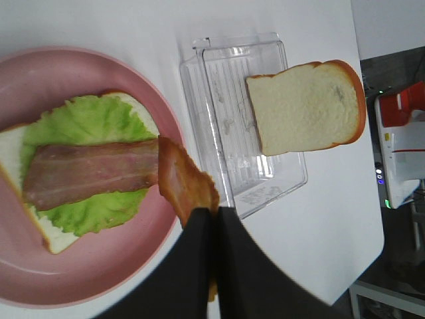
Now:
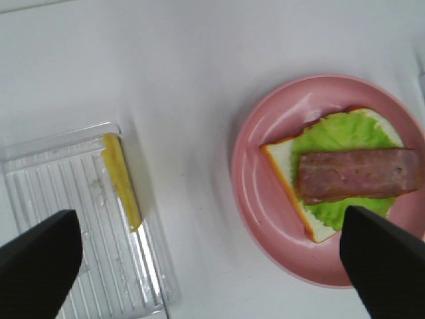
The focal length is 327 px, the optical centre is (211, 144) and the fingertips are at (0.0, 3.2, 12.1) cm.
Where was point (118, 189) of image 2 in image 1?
out of view
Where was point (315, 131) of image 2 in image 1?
[57, 116]
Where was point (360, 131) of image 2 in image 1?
[113, 117]
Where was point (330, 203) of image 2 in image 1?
[72, 204]
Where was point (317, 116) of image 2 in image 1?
[65, 97]
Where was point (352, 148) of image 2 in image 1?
[103, 137]
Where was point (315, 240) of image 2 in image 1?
[52, 251]
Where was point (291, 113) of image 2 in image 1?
[28, 92]
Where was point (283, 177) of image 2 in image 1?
[10, 177]
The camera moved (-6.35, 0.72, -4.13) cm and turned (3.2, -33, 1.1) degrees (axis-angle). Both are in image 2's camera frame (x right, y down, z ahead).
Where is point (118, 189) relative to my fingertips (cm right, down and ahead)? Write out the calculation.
Match in image 1: out of view, so can't triangulate
Estimated depth ≈ 25.9 cm
Right of the camera = (x - centre x) × depth / focal length = (118 - 211) × 25.9 / 327 = -7.4 cm
Down from the camera = (y - centre y) × depth / focal length = (189 - 144) × 25.9 / 327 = 3.6 cm
Offset = (right, down, depth) - fingertips = (-7.4, 3.6, 25.9) - (0.0, 3.2, 12.1) = (-7.4, 0.4, 13.8) cm
Would closing now pinch that exact spot? no
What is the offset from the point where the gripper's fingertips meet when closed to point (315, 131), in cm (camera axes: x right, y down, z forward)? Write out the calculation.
Match in image 1: (57, 116)
Lens distortion: small
Corrected for the turn = (57, 116) rotated by (-3.2, 33, -1.1) degrees = (256, 137)
Shift in x = 256 - 315 = -59 px
Pixels from centre = 256 - 211 = 45 px
Depth = (focal length × move right - pixels from centre × move ahead) / shift = (327 × (-6.35) - 45 × (-4.13)) / (-59) = (-2076.45 - (-185.85)) / (-59) = -1890.6 / (-59) = 32.0 cm
Right of the camera = (x - centre x) × depth / focal length = (315 - 211) × 32.0 / 327 = 10.2 cm
Down from the camera = (y - centre y) × depth / focal length = (131 - 144) × 32.0 / 327 = -1.3 cm
Offset = (right, down, depth) - fingertips = (10.2, -1.3, 32.0) - (0.0, 3.2, 12.1) = (10.2, -4.5, 19.9) cm
Would closing now pinch that exact spot? no
